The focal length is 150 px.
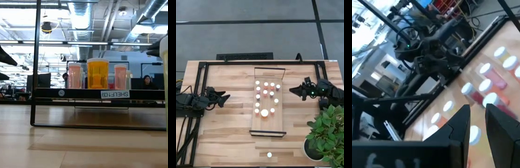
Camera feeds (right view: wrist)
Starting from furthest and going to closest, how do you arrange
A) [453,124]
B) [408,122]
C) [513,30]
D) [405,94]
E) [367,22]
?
[367,22], [405,94], [408,122], [513,30], [453,124]

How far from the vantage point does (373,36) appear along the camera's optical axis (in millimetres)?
4302

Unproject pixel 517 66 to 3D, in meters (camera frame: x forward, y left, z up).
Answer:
(0.220, -0.131, 0.028)

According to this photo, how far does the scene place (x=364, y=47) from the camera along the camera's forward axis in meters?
4.322

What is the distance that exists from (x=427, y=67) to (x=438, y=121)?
9.61 inches

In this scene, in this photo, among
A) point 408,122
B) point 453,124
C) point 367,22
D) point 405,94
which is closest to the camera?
point 453,124

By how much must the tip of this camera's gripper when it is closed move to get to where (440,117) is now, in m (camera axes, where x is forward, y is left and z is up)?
(0.226, 0.018, -0.055)

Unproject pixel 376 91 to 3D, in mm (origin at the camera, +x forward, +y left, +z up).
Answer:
(4061, 1474, -197)

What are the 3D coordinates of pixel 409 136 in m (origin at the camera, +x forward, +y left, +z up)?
(0.695, 0.116, -0.236)

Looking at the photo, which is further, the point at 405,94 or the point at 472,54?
the point at 405,94

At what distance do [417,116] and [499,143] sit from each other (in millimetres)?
724

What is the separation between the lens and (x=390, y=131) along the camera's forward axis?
69.7cm

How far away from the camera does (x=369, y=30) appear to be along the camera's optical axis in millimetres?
4274

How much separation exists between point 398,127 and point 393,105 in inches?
12.54

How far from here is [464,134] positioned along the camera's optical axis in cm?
6.3

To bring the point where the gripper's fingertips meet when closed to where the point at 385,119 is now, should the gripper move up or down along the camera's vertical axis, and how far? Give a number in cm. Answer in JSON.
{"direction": "down", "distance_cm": 15.5}

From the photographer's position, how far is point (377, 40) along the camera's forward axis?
4344 mm

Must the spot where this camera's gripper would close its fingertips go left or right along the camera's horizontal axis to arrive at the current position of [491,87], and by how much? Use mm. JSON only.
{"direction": "right", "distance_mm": 67}

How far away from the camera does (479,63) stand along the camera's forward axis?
585 millimetres

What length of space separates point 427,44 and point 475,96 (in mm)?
295

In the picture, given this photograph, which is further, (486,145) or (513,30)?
(513,30)

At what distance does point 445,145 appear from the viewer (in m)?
0.033

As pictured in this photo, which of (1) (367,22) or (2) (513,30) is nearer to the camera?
(2) (513,30)

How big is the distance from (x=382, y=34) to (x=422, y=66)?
426.4cm

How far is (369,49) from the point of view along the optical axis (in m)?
4.318

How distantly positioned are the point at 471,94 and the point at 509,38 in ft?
1.135

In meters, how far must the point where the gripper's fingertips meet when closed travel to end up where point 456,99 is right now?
0.443
